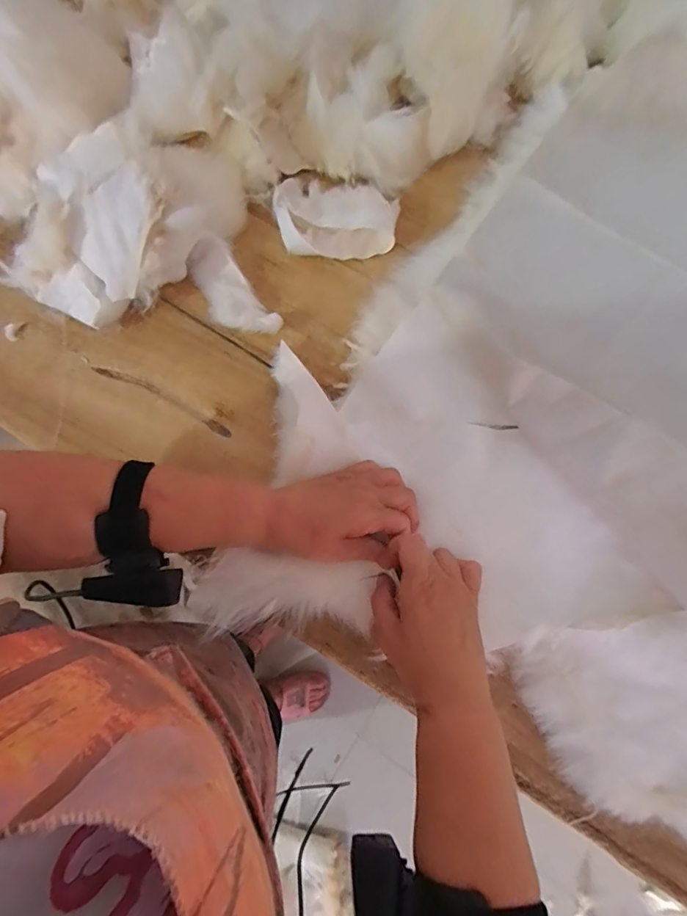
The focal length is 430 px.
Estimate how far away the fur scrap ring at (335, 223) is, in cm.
50.2
